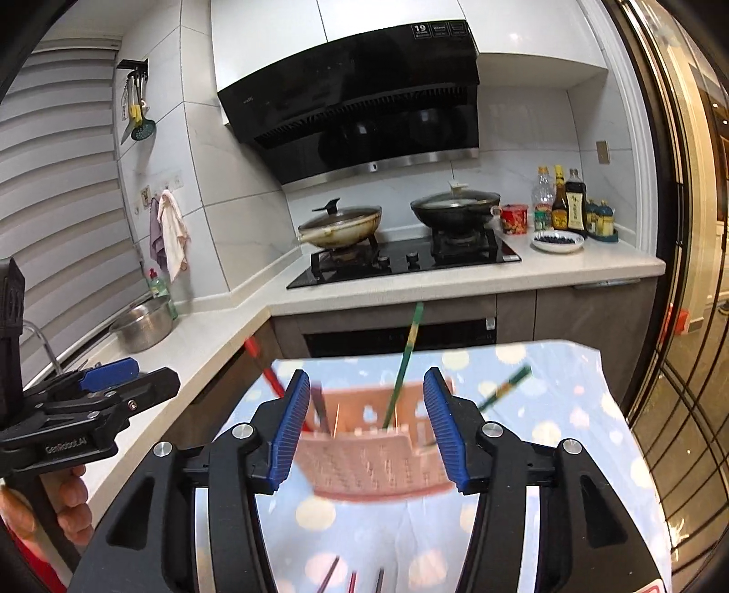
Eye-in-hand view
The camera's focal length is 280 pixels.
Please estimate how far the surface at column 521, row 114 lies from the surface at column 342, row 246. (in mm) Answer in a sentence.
The distance from the surface at column 521, row 114 to the surface at column 342, row 246 is 1009 millimetres.

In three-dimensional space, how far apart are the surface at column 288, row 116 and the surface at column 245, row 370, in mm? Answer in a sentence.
The direct distance between the surface at column 288, row 116 and the surface at column 245, row 370 works out to 860 millimetres.

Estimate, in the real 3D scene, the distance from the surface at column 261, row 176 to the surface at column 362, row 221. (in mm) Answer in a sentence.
From the surface at column 261, row 176 to the surface at column 362, row 221 it is 546 millimetres.

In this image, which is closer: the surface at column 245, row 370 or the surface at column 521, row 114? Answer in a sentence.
In the comparison between the surface at column 245, row 370 and the surface at column 521, row 114, the closer to the camera is the surface at column 245, row 370.

